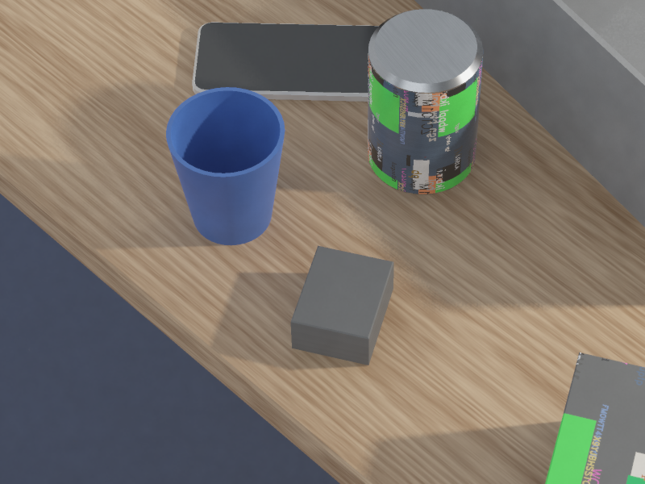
Please give distance of the box located at x=343, y=305 from point x=447, y=10. Answer in a sentence.

My estimate is 0.9 ft.

Estimate the camera's range to the phone located at x=285, y=60. Answer in a sentence.

The phone located at x=285, y=60 sits about 4.5 ft away.

Estimate depth: point x=33, y=239. Tell me briefly.

7.4 ft from the camera.

